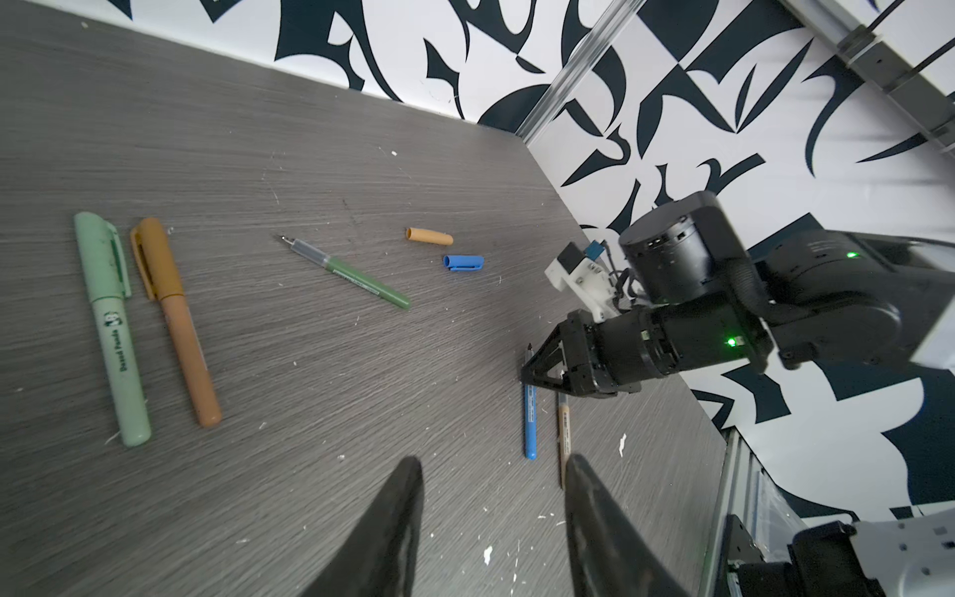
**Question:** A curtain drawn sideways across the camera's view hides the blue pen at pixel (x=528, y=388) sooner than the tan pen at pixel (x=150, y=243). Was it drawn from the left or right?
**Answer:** right

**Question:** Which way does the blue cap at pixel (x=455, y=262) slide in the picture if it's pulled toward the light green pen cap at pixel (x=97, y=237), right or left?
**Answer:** left

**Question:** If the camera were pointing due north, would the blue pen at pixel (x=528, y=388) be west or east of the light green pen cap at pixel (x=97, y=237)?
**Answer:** east

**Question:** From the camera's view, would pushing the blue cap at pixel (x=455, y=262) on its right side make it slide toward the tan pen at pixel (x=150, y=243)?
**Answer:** yes

